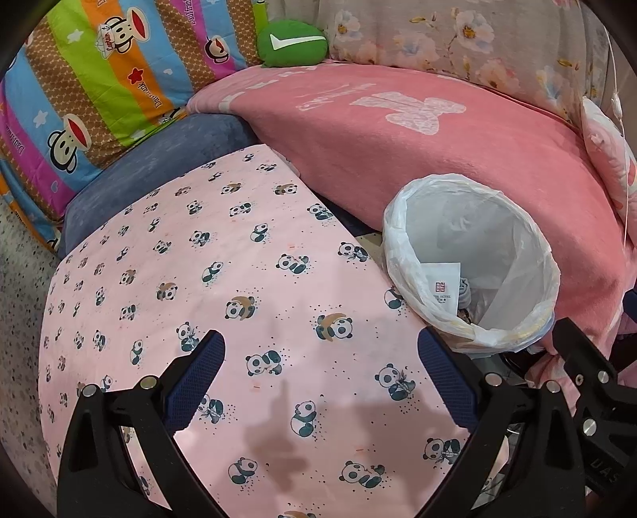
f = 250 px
| farther object (the spot at pixel (364,295) | the spot at pixel (405,433)) | the spot at pixel (364,295) |
| the spot at pixel (215,353) to the spot at pixel (405,433) dist | 0.17 m |
| depth of the spot at pixel (338,393) | 0.19 m |
| the spot at pixel (382,193) depth value | 0.47 m |
